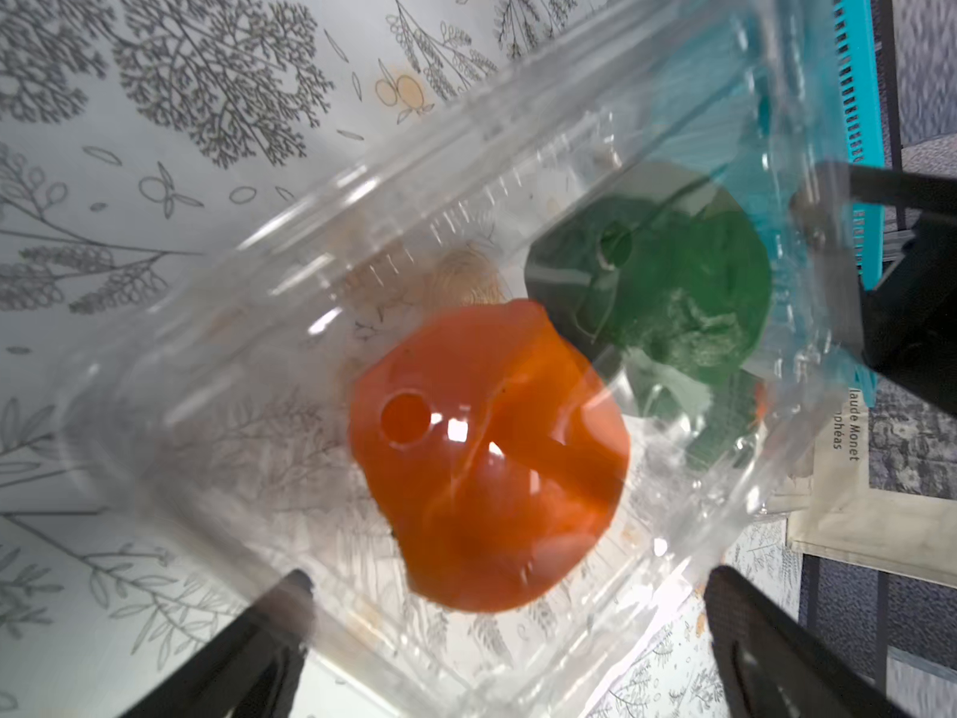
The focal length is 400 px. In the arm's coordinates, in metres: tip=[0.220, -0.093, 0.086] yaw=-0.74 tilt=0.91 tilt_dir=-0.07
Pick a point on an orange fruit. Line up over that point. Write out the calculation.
Orange fruit: at (484, 460)
Going straight down, the gripper lands at: (505, 585)
Offset right in the image ≈ -0.005 m
Offset up in the image ≈ 0.028 m
Image right, in the arm's axes = (cos(yaw), sin(yaw)) = (cos(-0.74), sin(-0.74)) = (0.738, -0.674)
Image up, in the arm's axes = (-sin(yaw), cos(yaw)) = (0.674, 0.738)
Move = offset right · image right + offset up · image up = -0.005 · (0.738, -0.674) + 0.028 · (0.674, 0.738) = (0.015, 0.024) m
New position = tip + move = (0.220, -0.093) + (0.015, 0.024) = (0.235, -0.069) m
Distance to move = √(0.015² + 0.024²) = 0.028 m
Lined up already (within 0.02 m)? 0.028 ≥ 0.02, so no
